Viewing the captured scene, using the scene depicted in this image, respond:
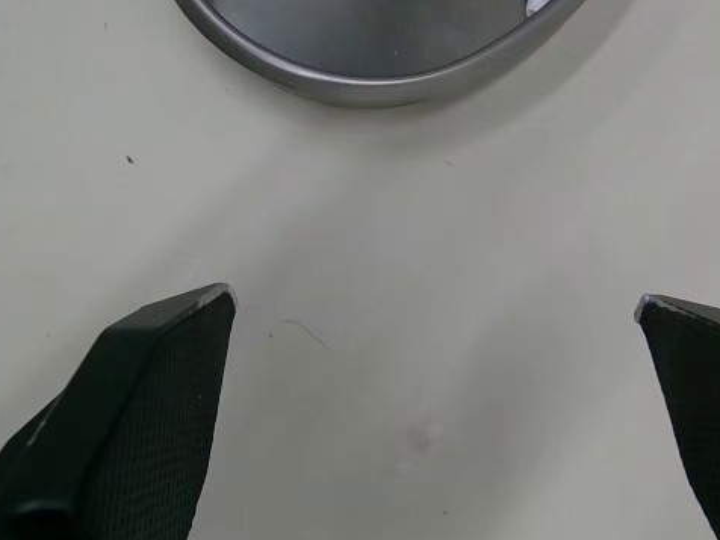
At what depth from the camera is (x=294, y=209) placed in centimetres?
17.5

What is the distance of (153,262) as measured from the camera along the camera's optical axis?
0.563 ft

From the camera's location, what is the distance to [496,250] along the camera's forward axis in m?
0.171

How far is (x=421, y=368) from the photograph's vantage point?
0.167 meters

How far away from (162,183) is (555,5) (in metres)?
0.124

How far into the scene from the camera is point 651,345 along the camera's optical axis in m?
0.095

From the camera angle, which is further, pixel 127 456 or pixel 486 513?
pixel 486 513

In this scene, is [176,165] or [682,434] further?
[176,165]

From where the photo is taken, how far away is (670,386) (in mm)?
90

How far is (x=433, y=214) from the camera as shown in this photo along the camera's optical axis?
0.174m

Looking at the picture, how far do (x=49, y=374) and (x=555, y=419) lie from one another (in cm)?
14.0

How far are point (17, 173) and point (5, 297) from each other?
1.42 inches

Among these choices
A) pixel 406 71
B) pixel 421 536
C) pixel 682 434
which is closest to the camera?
pixel 682 434

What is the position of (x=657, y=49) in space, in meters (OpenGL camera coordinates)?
(0.097, 0.072, -0.185)

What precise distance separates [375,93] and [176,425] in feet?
0.356

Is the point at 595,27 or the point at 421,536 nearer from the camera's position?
the point at 421,536

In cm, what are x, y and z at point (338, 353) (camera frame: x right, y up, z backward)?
(-0.6, -2.3, -16.7)

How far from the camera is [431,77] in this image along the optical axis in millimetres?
155

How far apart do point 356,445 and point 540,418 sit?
52mm

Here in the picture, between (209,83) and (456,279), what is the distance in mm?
95

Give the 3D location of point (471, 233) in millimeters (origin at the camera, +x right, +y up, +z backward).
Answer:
(33, 11, -173)

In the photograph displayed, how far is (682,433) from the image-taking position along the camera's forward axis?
0.086 m

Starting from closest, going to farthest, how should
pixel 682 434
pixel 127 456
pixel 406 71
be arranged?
pixel 127 456, pixel 682 434, pixel 406 71
